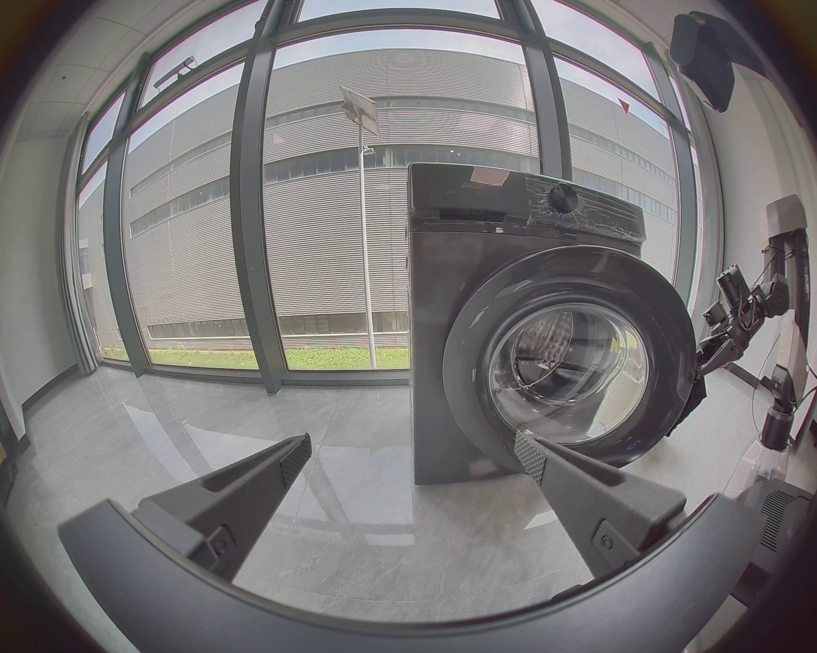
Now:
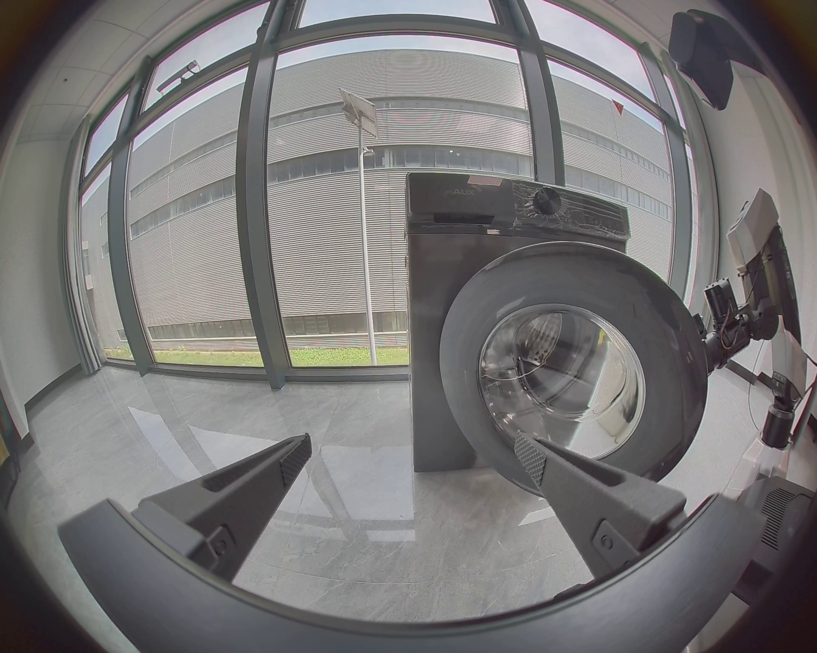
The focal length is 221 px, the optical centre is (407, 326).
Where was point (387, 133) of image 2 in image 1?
[388, 132]
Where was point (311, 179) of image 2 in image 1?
[311, 178]
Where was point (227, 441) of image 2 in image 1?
[221, 447]
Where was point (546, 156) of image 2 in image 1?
[552, 154]
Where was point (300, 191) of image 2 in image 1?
[299, 190]
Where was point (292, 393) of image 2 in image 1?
[288, 398]
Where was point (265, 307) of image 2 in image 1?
[260, 308]
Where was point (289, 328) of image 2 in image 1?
[287, 328]
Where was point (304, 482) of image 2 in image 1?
[302, 487]
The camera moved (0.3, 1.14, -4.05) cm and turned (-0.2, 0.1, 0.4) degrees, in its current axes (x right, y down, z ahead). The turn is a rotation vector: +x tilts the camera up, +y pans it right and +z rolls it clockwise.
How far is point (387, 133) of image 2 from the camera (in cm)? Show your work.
Match in image 1: (388, 132)
Lens distortion: too large to triangulate
Depth ≈ 82.8 cm
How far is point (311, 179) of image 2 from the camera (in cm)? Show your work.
Match in image 1: (311, 178)
Lens distortion: too large to triangulate
Depth ≈ 89.5 cm
